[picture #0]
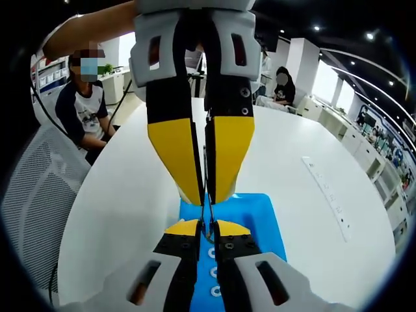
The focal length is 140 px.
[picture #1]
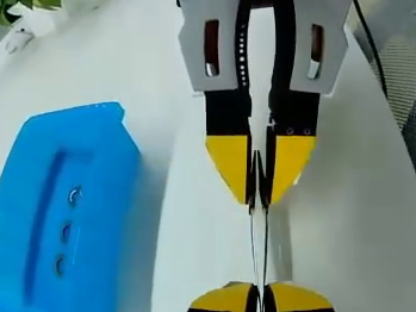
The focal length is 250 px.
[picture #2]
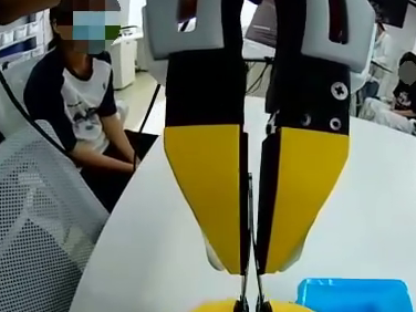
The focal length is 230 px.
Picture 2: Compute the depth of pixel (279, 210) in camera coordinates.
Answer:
6.8 cm
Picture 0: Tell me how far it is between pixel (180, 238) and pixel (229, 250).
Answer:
3.2 cm
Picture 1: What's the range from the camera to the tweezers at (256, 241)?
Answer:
15.3 cm
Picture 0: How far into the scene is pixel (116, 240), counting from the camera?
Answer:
14.1 cm
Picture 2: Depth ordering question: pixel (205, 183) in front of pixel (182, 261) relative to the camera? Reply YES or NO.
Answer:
YES
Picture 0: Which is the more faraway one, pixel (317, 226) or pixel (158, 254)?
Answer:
pixel (317, 226)
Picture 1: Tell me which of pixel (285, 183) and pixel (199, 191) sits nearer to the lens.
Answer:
pixel (285, 183)
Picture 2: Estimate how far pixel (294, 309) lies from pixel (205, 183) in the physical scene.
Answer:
6.8 cm
